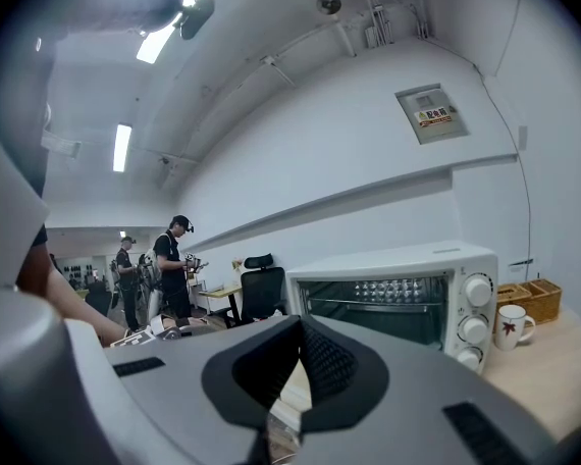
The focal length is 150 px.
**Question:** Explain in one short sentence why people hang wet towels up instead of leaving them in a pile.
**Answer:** Hanging them lets air reach the fabric so they dry faster and don't start to smell.

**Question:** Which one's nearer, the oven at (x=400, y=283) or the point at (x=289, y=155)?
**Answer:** the oven at (x=400, y=283)

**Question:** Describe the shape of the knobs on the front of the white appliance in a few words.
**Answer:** Round, like short cylinders.

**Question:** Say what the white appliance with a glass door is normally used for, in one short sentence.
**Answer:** It is normally used for baking, toasting or heating food.

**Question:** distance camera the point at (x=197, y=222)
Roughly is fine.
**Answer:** 2.8 metres

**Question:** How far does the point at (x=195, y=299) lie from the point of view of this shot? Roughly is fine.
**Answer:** 3.4 metres

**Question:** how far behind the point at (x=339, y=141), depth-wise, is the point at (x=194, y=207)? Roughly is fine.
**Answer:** 1.7 metres

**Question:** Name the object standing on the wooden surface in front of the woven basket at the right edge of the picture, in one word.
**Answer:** Mug

